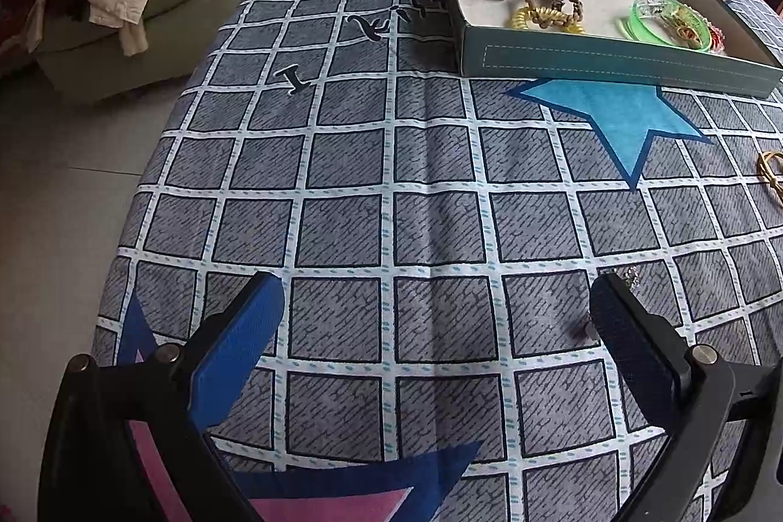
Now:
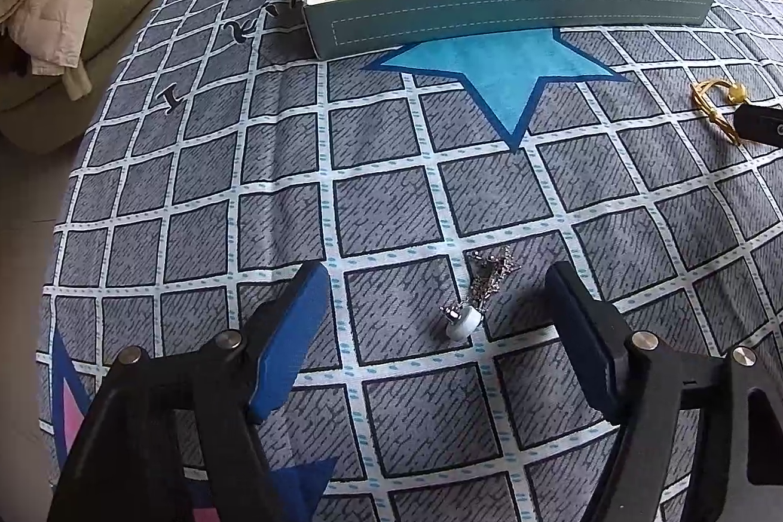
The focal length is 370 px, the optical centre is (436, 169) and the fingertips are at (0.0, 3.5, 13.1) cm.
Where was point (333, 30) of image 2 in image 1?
[485, 52]
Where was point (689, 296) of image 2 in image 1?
[746, 324]
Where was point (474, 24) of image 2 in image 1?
[598, 72]
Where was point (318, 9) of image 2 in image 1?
[476, 31]
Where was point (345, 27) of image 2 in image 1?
[495, 52]
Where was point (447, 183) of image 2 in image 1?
[584, 210]
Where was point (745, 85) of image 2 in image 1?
out of view
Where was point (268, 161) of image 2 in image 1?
[421, 164]
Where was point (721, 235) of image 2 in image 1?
[770, 281]
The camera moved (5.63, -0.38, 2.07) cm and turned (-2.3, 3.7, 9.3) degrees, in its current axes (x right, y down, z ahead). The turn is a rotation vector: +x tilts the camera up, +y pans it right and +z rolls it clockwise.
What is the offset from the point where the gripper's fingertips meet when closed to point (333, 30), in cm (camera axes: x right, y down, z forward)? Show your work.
In image 1: (485, 52)
Lens distortion: too large to triangulate
Depth: about 17.6 cm
Right of the camera: about -5.3 cm
Down from the camera: about -7.2 cm
Offset = (right, down, depth) - fingertips = (-5.3, -7.2, 17.6) - (0.0, 3.5, 13.1) = (-5.3, -10.7, 4.5) cm
Between the fingers? no
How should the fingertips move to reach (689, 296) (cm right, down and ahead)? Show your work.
In image 1: (746, 324)
Lens distortion: too large to triangulate
Depth: about 11.5 cm
Right of the camera: about 10.0 cm
Down from the camera: about 5.0 cm
Offset = (right, down, depth) - fingertips = (10.0, 5.0, 11.5) - (0.0, 3.5, 13.1) = (10.0, 1.5, -1.6) cm
Between the fingers? no
